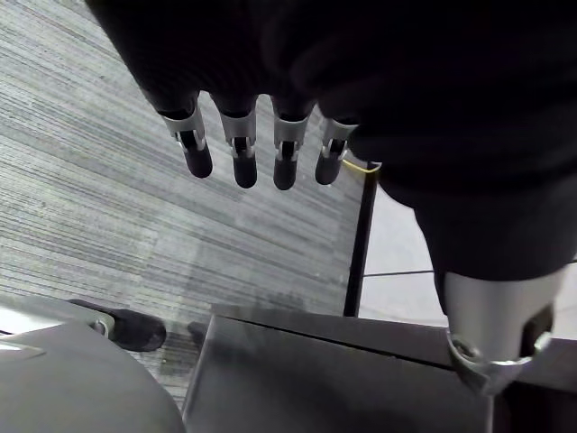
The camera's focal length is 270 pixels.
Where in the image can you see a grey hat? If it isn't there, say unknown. unknown
Point to a grey plank floor. If it isn't there, say unknown. (108, 207)
